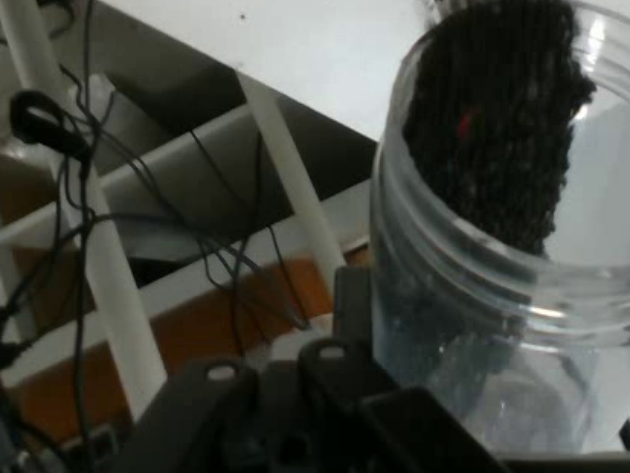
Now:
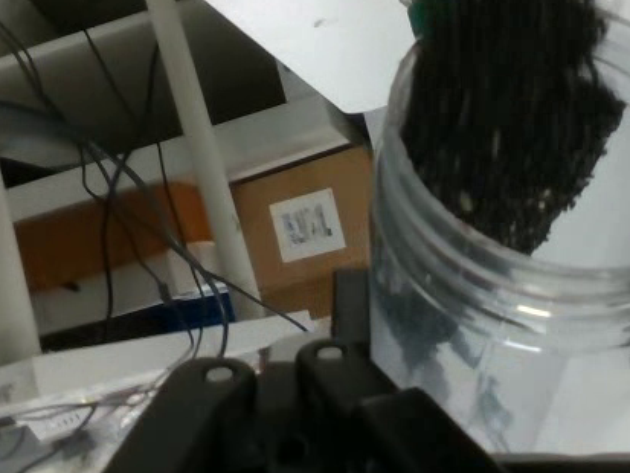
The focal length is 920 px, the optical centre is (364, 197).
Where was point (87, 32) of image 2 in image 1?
[193, 132]
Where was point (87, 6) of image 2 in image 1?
[192, 107]
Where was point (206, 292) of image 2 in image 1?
hidden
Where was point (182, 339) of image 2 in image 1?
hidden
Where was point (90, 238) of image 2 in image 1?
[220, 325]
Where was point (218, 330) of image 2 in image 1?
hidden
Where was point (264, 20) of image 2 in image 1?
[348, 105]
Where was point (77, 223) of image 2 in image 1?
[206, 312]
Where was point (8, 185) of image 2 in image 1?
[140, 283]
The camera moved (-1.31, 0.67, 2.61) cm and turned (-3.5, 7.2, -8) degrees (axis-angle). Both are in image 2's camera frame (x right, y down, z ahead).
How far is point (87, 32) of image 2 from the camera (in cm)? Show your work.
Match in image 1: (193, 132)
Lens distortion: small
With the camera's turn undone = (193, 132) rotated by (3.5, -7.2, 8) degrees = (84, 40)
Parallax in y = 40 - 32 = 8 px, too small to triangulate
Estimated depth ≈ 131.8 cm
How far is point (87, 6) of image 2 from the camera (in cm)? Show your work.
Match in image 1: (192, 107)
Lens distortion: small
With the camera's turn undone = (192, 107) rotated by (3.5, -7.2, 8) degrees = (86, 14)
Parallax in y = 14 - 6 = 8 px, too small to triangulate
Estimated depth ≈ 161.6 cm
